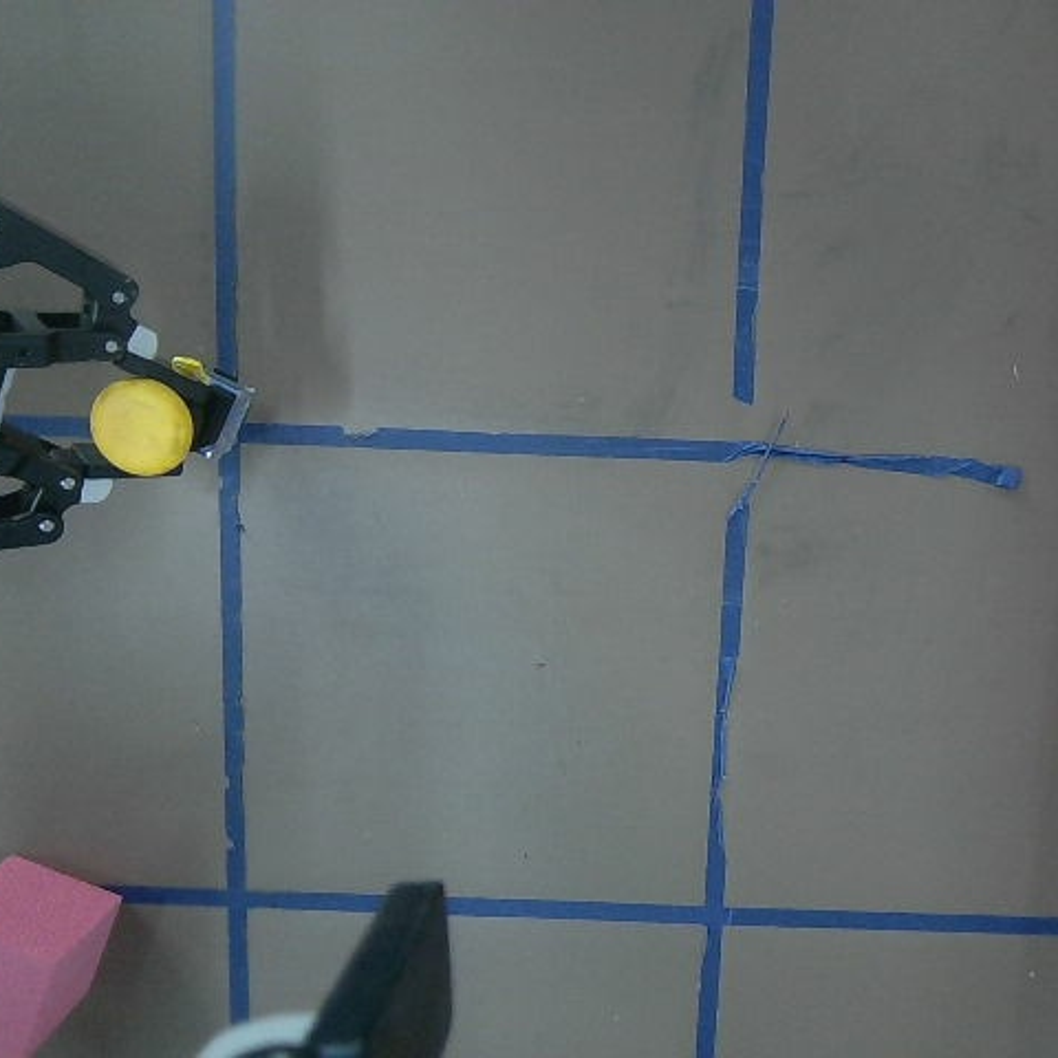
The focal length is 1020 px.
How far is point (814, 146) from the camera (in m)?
0.463
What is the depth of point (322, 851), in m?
0.514
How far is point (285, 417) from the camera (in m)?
0.481
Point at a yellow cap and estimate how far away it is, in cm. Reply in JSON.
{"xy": [139, 419], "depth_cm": 37.3}
